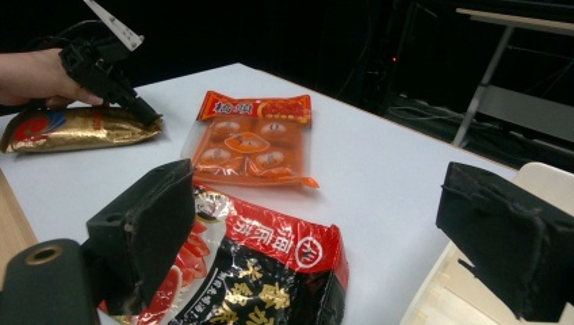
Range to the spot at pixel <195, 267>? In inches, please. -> 9.2
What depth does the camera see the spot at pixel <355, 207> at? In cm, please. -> 33.9
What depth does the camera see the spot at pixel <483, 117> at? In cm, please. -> 190.4
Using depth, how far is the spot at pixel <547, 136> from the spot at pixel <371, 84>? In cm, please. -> 107.2
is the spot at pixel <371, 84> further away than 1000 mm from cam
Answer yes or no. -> yes
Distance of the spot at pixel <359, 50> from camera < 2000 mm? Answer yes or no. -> yes
